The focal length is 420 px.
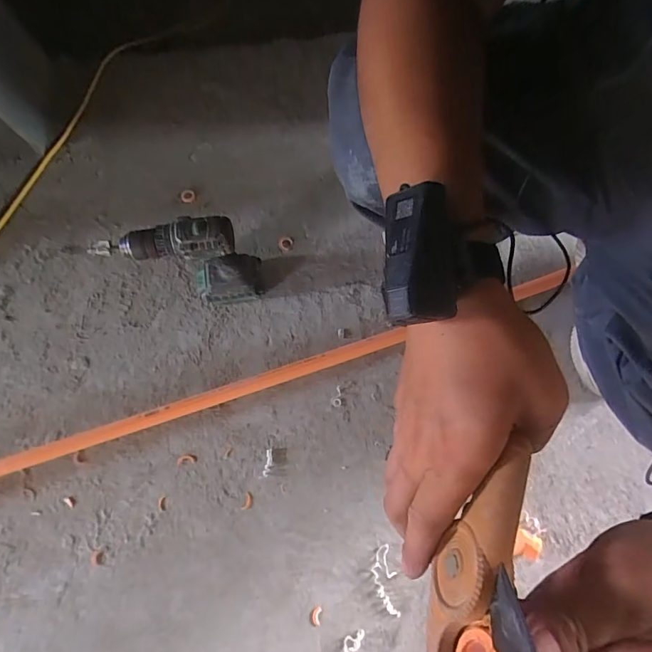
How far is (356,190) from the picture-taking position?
40.8 cm

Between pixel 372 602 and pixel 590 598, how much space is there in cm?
54.9

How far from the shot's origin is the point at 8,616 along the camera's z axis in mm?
677

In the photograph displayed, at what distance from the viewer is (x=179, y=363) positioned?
76.2 centimetres

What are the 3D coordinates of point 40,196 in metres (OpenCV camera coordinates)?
(-0.549, -0.250, 0.827)

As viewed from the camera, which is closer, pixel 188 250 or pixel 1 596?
pixel 188 250

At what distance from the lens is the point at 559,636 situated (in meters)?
0.197

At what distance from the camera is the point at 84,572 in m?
0.686

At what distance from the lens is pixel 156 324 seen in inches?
30.57

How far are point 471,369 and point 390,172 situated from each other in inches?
5.29

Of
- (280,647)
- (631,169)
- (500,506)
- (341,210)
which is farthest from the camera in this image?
(341,210)

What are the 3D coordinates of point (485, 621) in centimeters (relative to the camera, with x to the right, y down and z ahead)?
(7.7, 14.3, 20.4)

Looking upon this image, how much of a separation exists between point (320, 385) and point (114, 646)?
50.1cm

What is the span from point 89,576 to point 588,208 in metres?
0.884

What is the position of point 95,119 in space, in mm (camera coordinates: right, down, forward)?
(-474, -427, 881)

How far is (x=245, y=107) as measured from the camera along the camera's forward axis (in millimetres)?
935

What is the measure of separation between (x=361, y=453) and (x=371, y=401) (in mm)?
89

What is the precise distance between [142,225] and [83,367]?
11.77 inches

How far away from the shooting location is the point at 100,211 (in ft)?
2.765

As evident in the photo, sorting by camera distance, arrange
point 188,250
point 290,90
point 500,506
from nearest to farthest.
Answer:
1. point 500,506
2. point 188,250
3. point 290,90

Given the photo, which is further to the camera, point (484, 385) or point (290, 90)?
point (290, 90)

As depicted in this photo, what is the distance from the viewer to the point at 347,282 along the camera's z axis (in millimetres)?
790

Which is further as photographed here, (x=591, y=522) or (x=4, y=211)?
(x=4, y=211)
